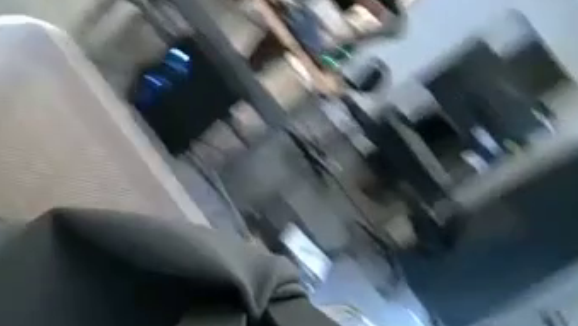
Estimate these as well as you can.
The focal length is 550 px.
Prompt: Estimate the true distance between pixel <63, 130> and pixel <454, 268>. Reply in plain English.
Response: Roughly 4.42 meters in a straight line.

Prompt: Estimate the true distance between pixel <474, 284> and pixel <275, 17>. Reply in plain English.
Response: Roughly 2.80 meters in a straight line.

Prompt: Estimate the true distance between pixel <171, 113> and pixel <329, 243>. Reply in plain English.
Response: Roughly 1.45 meters in a straight line.

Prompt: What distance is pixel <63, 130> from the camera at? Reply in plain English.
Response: About 0.40 meters from the camera.

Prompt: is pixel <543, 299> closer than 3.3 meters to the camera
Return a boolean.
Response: false

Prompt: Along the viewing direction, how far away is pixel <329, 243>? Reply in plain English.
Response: Maybe 3.65 meters.

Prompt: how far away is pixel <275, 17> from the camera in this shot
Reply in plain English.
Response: About 2.75 meters from the camera.

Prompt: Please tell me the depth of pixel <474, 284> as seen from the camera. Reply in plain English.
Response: Maybe 4.48 meters.

